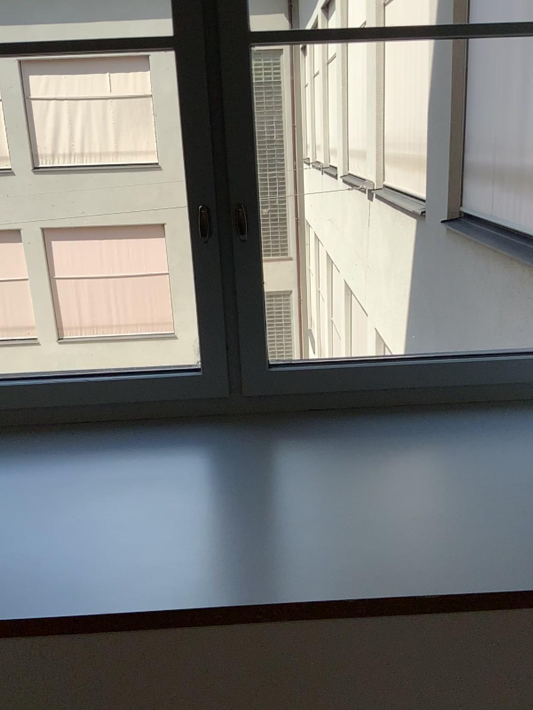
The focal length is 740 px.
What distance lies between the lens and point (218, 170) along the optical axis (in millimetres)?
1567

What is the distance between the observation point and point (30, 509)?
132 cm

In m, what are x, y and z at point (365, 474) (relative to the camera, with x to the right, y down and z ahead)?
(0.19, 0.23, 1.38)

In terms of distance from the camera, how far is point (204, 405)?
1719 mm

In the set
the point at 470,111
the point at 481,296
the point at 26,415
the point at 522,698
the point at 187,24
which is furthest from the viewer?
the point at 470,111

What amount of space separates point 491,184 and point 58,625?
3.59m

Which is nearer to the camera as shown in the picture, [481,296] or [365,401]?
[365,401]

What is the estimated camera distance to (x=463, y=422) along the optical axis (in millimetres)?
1625

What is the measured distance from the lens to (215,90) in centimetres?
153

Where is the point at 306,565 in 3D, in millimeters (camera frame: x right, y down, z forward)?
(59, 313, 1095)

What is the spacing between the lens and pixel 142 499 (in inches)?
52.5

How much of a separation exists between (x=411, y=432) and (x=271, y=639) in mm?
657

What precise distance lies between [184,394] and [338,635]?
0.81 metres

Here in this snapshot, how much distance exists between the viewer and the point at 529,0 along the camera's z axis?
12.0 feet

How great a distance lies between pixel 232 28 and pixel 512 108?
2.81 meters

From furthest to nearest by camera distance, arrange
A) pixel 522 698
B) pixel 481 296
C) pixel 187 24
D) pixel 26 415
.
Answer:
pixel 481 296 > pixel 26 415 > pixel 187 24 > pixel 522 698

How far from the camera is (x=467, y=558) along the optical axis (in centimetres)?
109

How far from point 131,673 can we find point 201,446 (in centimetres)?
57

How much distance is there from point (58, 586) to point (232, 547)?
0.86 feet

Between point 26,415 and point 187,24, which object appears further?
point 26,415

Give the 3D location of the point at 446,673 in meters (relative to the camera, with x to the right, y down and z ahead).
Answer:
(0.26, 0.47, 1.07)

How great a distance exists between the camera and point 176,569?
110 centimetres

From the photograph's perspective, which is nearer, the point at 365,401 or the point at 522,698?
the point at 522,698
